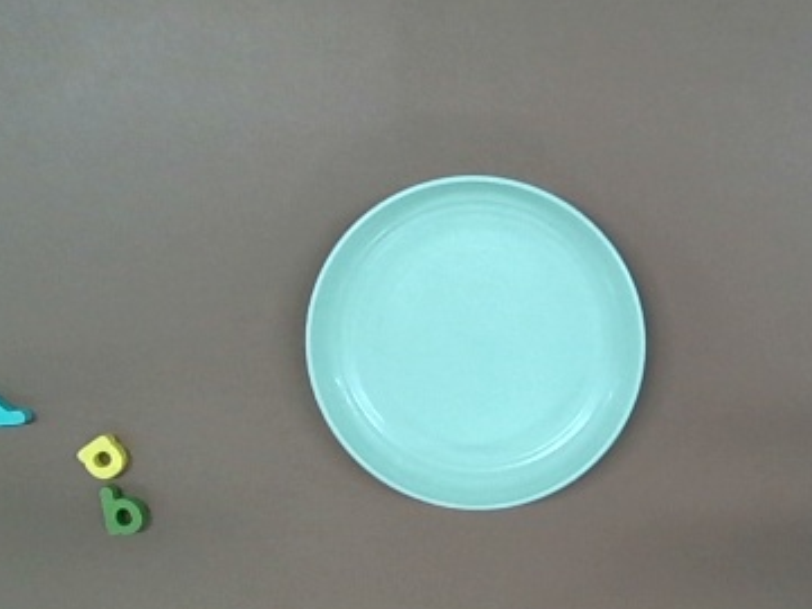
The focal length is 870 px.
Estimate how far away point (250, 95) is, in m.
0.50
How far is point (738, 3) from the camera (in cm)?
48.9
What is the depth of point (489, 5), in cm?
49.0
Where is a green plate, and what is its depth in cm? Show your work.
Pixel: (477, 344)
Opposite edges: (304, 342), (646, 342)
Size in pixels = 646 - 304 = 342 px
Real size ~ 20.0 cm
Distance = focal length * real size / size in pixels = 870 * 20.0 / 342 = 50.9 cm
